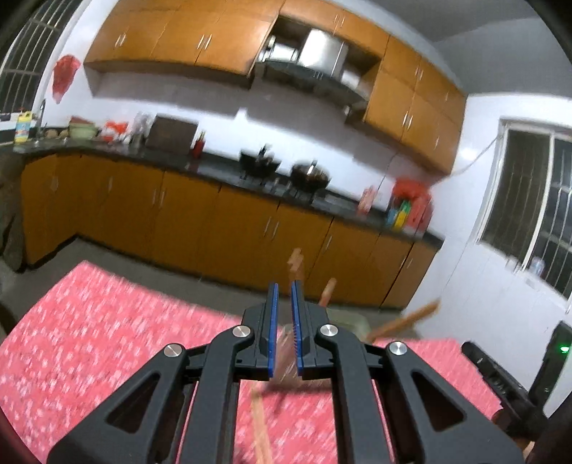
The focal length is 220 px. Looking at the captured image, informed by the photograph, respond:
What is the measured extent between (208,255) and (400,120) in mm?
1820

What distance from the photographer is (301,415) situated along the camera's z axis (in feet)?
0.882

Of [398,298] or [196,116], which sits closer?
[196,116]

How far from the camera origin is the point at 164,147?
1.561 meters

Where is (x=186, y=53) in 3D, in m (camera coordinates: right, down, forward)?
(-0.703, -1.275, 1.083)

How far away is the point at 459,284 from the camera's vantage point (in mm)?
1415

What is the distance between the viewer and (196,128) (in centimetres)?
160.2

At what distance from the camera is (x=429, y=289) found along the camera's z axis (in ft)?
5.676

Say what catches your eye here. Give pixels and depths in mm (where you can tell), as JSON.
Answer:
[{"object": "wok", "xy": [308, 174], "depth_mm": 1555}, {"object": "pale holder", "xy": [352, 322], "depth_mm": 335}, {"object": "pink patterned tablecloth", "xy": [104, 339]}, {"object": "blurred wooden stick", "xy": [258, 419], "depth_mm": 242}, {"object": "dark countertop", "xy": [220, 170]}, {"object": "wooden handle", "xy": [327, 290]}]

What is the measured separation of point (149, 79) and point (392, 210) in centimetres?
262.5

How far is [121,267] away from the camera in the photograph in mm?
1231

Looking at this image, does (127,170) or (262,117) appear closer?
(127,170)

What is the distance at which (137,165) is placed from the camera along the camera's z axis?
3.726 ft

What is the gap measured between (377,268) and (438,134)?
138.0cm

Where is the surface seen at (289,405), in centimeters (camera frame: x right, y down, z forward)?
(0.6, 28.3, 28.3)

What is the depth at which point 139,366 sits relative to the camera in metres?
0.242

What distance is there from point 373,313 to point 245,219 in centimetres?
142.4

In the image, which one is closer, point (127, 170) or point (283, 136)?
point (127, 170)
